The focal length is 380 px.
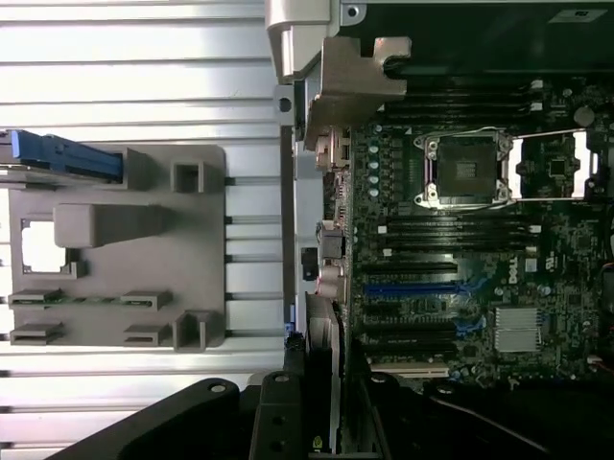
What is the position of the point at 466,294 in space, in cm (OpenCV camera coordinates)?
(15.9, 6.0, 37.4)

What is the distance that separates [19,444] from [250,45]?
487mm

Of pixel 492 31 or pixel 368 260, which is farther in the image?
pixel 368 260

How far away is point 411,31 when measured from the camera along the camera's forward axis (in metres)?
0.26

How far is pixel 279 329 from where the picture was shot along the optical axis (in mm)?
396

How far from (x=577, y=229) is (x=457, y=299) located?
5.42 inches

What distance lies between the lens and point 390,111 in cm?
36.1

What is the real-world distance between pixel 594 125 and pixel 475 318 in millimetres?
222

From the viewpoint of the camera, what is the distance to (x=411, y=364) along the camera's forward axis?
1.234ft

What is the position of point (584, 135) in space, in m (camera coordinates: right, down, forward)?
(0.237, -0.084, 0.318)

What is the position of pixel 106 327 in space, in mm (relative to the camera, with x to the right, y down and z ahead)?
(-207, 96, 388)

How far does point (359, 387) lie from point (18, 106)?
1.473 feet

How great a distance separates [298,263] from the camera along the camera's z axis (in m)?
0.22

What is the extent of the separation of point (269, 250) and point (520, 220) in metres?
0.25

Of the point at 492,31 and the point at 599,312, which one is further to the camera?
the point at 599,312

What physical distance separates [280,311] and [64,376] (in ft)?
0.79

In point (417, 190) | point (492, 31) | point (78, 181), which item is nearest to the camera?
point (492, 31)

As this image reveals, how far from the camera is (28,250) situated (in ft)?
1.20

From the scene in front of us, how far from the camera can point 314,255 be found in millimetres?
222

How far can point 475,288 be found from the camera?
372 mm

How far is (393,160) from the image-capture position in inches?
14.21

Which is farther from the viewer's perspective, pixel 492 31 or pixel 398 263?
pixel 398 263

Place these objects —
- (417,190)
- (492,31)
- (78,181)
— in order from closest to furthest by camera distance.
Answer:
(492,31) → (78,181) → (417,190)
